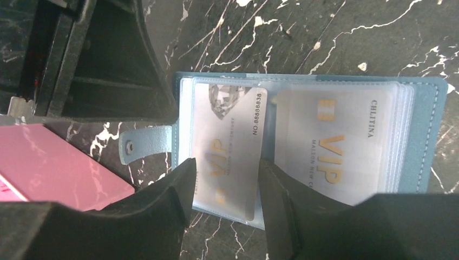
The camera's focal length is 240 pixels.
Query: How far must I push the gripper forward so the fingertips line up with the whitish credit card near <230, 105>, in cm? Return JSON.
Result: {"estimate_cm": 2.8}
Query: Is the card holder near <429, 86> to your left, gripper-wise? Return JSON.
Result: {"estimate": false}
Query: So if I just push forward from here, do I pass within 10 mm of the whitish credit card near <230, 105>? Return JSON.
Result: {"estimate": false}
